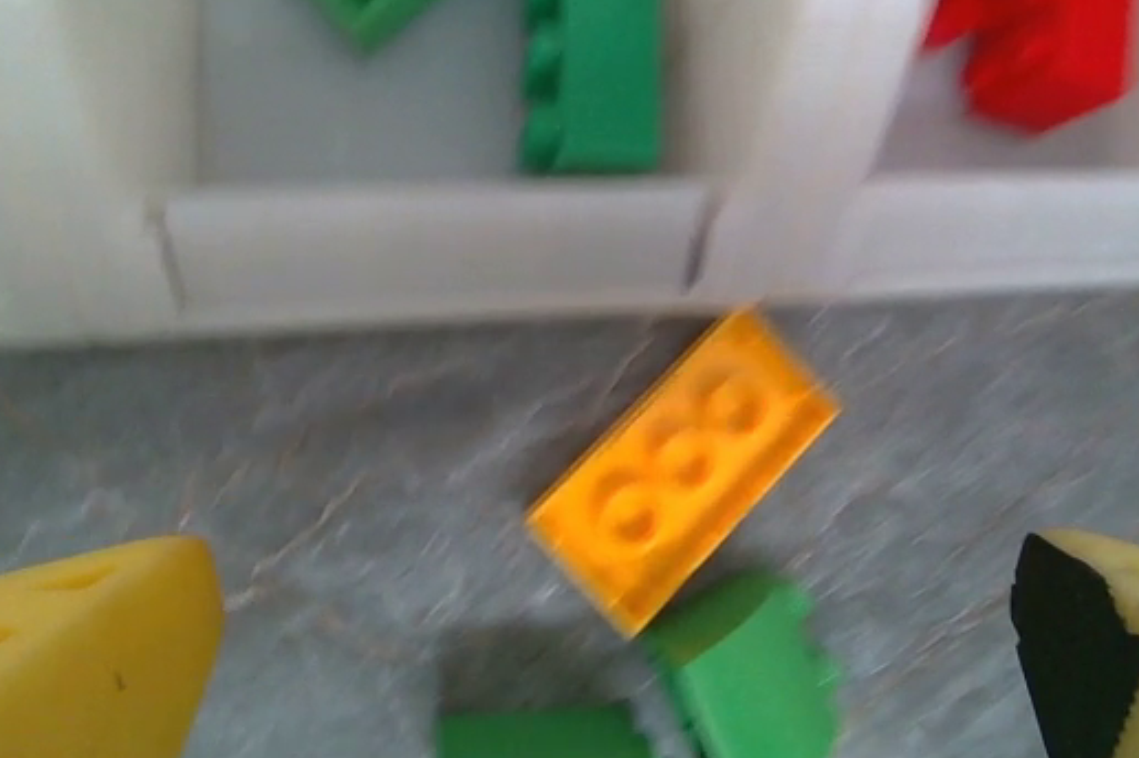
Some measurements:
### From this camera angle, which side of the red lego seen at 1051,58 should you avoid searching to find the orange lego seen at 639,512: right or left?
right

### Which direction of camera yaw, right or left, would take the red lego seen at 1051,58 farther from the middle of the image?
left

